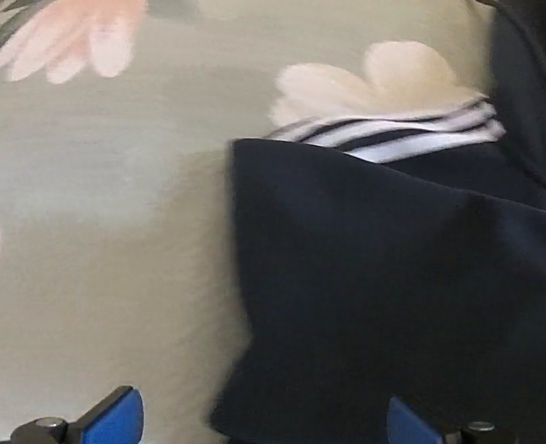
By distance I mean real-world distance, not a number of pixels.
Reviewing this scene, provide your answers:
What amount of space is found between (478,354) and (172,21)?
1.296 feet

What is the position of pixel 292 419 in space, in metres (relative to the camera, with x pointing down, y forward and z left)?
(0.101, 0.246, -0.010)

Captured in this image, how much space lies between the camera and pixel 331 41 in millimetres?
429

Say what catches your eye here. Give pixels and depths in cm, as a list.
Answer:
- navy hoodie (474, 285): 28.5 cm
- floral bed (110, 150): 38.3 cm

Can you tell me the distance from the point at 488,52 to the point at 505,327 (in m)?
0.272

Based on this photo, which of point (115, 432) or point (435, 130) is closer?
point (115, 432)

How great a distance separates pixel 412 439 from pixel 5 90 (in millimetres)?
477

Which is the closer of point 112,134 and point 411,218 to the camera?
point 411,218

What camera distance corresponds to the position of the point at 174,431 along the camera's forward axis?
0.902 feet

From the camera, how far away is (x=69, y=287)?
0.326 metres

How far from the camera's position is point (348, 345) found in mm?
271

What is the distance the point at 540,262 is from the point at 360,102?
0.187 meters

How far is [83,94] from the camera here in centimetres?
41.7

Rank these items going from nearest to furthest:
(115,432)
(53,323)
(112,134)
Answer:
(115,432), (53,323), (112,134)

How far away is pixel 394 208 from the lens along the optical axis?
31.0cm

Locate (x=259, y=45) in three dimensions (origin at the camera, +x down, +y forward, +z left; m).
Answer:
(-0.157, 0.430, 0.012)

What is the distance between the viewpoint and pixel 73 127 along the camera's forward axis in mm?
399

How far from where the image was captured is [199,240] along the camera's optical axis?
338 mm
